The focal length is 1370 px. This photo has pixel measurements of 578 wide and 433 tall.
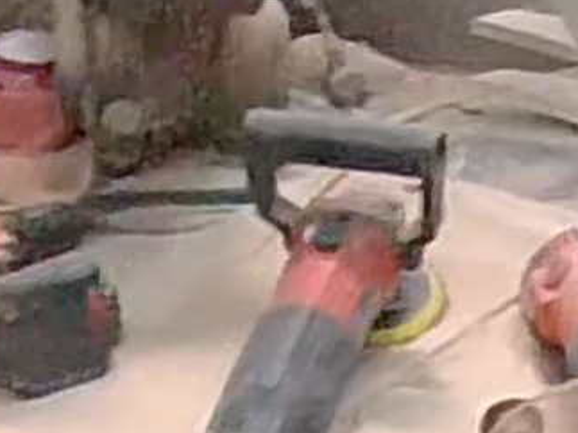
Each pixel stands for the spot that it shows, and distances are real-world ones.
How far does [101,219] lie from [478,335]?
0.301m

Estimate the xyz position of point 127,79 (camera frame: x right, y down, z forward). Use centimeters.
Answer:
(-12.2, -10.4, 103.7)

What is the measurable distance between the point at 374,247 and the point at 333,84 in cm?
46.8

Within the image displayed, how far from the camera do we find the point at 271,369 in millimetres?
759

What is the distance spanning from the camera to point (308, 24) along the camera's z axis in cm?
127.7

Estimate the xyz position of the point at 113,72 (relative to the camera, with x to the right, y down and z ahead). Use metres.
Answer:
(-0.133, -0.110, 1.041)

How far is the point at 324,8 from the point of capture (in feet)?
4.191

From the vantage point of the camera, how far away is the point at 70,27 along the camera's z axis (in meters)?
1.072

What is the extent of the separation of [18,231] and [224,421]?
300 millimetres

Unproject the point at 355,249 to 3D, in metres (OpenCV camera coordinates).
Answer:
(0.039, 0.020, 0.826)

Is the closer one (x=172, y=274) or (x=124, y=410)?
(x=124, y=410)

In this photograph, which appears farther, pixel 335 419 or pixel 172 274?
pixel 172 274

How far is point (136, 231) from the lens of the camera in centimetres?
104.8

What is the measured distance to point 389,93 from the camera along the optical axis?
1.285m

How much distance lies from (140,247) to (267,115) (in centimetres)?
21.0

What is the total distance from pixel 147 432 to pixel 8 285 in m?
0.123

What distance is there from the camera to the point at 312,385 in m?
0.773

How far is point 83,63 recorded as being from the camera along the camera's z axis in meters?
1.066

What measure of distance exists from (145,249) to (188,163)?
0.085m

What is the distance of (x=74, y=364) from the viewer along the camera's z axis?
84.7cm
